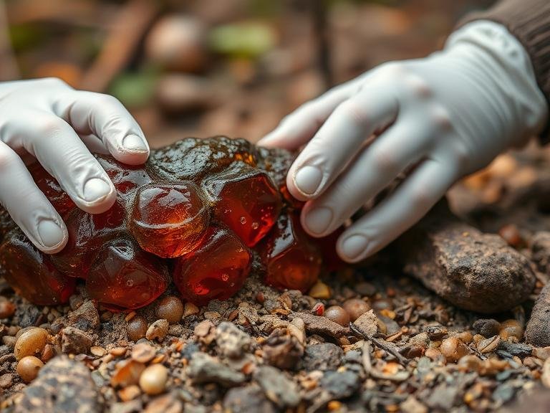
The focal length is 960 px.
The amber chunk at (164, 228) sits 51.2 centimeters from the camera.
With the spot at (187, 194) set to zero depth, the spot at (479, 59) sits at 12.8 centimeters.
The distance between the lens and the rock at (465, 264) is 55.1 centimeters.
